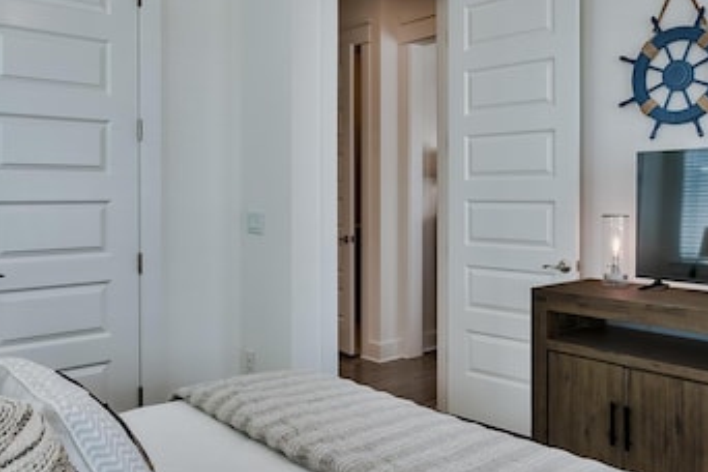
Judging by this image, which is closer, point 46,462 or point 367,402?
point 46,462

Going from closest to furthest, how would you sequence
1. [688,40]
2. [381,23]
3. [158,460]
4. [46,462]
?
1. [46,462]
2. [158,460]
3. [688,40]
4. [381,23]

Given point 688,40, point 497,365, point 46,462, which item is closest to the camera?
point 46,462

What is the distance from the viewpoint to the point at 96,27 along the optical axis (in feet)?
9.72

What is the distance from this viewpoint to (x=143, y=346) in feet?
10.4

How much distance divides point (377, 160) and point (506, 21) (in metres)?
1.81

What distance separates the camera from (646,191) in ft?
8.63

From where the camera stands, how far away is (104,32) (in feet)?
9.79

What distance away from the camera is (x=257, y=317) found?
3.26 m

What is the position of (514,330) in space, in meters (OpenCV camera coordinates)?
(0.84, 0.48, 3.28)

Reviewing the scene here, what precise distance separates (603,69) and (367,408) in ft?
7.18

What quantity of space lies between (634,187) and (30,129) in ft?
8.82

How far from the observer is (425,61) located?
4778mm

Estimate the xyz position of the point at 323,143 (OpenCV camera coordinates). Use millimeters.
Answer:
(-134, -448, 3094)

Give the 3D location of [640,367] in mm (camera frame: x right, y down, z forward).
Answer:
(1090, 497, 2352)

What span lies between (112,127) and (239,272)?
0.92 metres

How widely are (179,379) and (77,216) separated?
93 cm

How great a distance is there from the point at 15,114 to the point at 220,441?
1.84 meters

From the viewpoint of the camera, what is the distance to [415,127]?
4765 millimetres

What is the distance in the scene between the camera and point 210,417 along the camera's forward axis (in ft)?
6.19

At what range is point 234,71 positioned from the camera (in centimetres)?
336

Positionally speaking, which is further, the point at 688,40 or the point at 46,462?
the point at 688,40

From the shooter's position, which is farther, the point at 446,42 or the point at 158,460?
the point at 446,42
